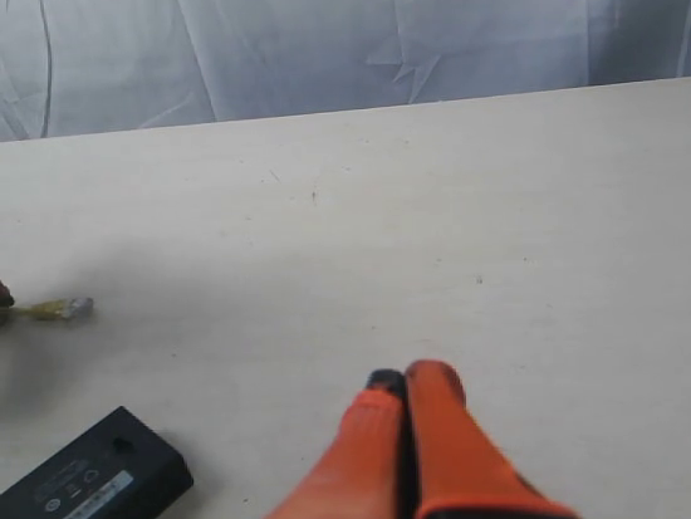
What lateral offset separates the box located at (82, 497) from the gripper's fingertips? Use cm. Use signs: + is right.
-14.3
